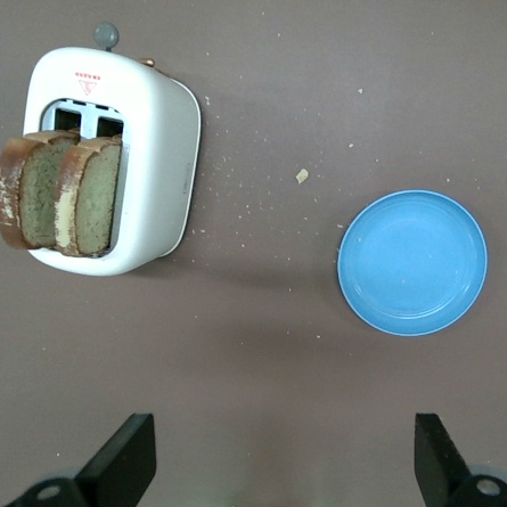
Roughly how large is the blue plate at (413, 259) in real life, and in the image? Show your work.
True size: about 19.9 cm
Edges: (338, 263), (487, 263)
Size in pixels = 487 - 338 = 149 px
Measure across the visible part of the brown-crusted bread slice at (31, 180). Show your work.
True size: about 10.6 cm
Edges: (16, 248), (43, 131)
Size in pixels = sqrt((43 - 16)^2 + (248 - 131)^2) = 120 px
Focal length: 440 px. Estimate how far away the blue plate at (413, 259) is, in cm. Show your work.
Distance = focal length * true size / size in pixels = 440 * 19.9 / 149 = 58.8 cm
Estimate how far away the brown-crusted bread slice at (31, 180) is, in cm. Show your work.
Distance = focal length * true size / size in pixels = 440 * 10.6 / 120 = 38.9 cm
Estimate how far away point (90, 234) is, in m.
0.41
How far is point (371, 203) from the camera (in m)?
0.59
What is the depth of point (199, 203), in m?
0.60
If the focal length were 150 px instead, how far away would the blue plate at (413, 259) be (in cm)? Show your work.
Distance = focal length * true size / size in pixels = 150 * 19.9 / 149 = 20.0 cm
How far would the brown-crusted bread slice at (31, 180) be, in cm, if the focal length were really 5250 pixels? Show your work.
Distance = focal length * true size / size in pixels = 5250 * 10.6 / 120 = 463.8 cm
